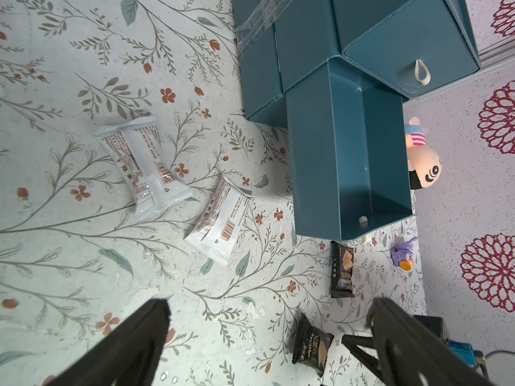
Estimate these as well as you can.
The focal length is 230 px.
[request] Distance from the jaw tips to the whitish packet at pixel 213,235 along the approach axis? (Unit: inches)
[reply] Approximately 5.0 inches
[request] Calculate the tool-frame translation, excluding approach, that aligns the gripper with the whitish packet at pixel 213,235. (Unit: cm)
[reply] Left by 6.5 centimeters, down by 6.6 centimeters
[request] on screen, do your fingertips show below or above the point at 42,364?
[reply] Above
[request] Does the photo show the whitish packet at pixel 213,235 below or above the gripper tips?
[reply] Above
